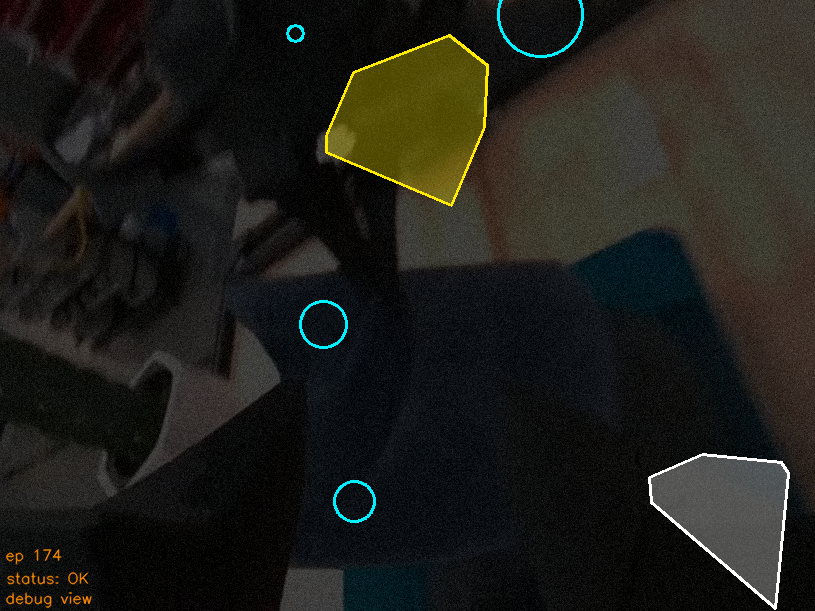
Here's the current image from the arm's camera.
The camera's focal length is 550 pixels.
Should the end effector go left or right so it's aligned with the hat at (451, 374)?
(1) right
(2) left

1

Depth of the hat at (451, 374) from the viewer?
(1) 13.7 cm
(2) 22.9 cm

2

